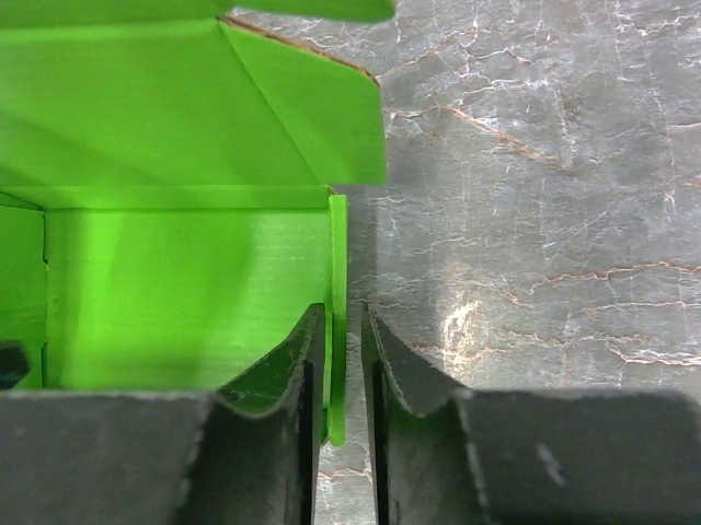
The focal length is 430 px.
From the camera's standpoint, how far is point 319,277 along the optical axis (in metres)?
0.157

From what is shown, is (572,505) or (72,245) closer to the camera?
(572,505)

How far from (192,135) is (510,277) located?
0.373ft

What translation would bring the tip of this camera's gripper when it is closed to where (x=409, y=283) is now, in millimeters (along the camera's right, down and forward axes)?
(24, -11, 7)

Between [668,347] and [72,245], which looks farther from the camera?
[72,245]

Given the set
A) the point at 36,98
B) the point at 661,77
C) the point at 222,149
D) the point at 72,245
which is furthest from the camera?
the point at 72,245

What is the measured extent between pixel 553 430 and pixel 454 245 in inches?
4.95

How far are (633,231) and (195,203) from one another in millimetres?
156

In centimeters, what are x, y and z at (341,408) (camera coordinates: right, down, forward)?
(-0.2, 4.6, 13.7)

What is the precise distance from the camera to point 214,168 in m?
0.131

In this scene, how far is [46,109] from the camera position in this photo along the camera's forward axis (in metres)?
0.102

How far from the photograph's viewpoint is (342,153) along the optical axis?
0.118m

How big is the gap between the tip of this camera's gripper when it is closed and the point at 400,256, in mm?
31

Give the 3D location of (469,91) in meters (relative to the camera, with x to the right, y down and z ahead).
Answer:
(0.043, -0.062, 0.153)

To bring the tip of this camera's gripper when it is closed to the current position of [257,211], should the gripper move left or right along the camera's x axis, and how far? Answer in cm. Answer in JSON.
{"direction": "left", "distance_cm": 3.1}

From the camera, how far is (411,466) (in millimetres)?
55

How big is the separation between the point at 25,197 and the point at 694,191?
0.238 metres

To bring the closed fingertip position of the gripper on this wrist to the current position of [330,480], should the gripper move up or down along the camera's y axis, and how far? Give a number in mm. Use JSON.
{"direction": "down", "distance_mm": 64}

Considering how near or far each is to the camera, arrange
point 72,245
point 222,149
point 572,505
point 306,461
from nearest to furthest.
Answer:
point 572,505 < point 306,461 < point 222,149 < point 72,245

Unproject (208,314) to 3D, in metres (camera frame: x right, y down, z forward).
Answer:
(-0.053, 0.019, 0.162)

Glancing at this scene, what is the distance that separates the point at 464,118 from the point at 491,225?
0.040 m

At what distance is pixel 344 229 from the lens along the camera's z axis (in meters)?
0.135

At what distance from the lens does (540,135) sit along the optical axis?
151 millimetres

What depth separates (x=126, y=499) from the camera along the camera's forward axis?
30 mm

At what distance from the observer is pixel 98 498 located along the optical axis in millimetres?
30
